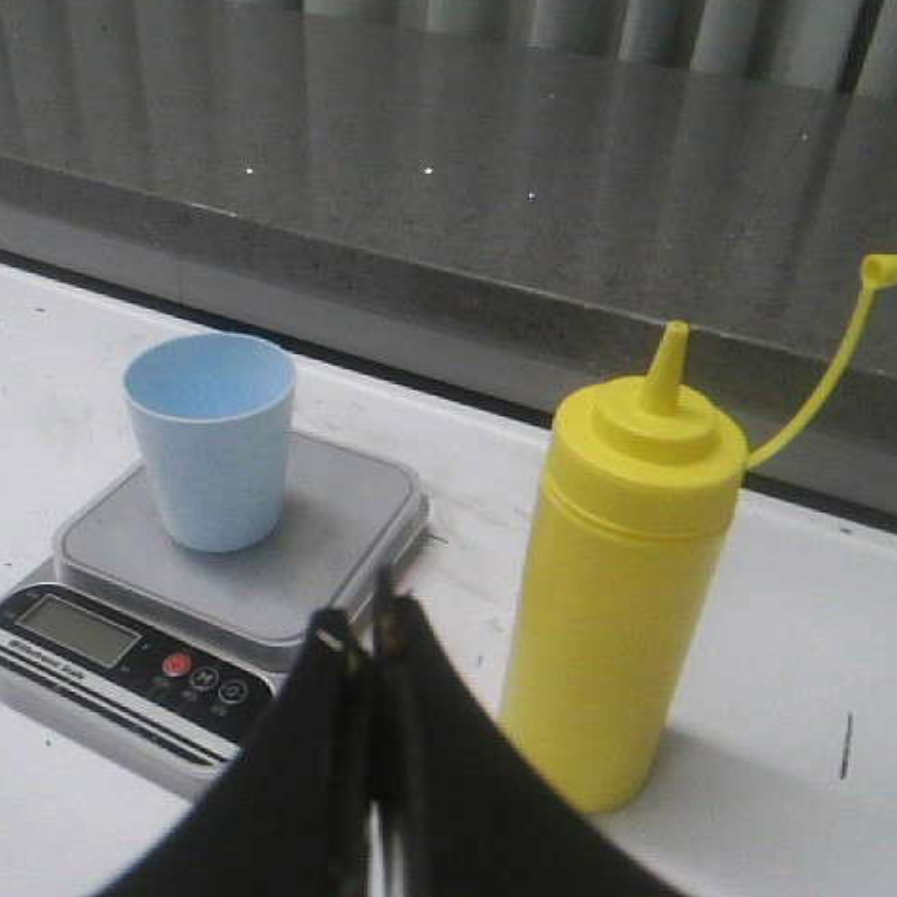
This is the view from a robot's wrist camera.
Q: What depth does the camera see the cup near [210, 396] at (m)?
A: 0.432 m.
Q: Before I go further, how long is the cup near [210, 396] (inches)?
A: Roughly 3.9 in at its longest.
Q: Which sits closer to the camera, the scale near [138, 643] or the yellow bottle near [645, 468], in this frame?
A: The yellow bottle is nearer.
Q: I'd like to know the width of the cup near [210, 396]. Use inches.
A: Probably around 2.5 in.
